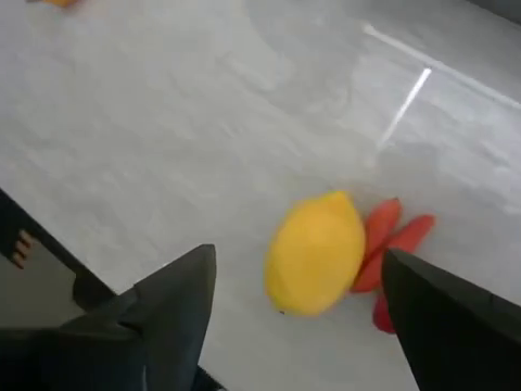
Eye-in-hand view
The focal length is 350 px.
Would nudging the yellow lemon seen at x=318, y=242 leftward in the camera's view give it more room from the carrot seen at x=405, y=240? yes
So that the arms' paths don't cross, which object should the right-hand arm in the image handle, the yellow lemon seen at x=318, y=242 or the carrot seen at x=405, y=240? the carrot
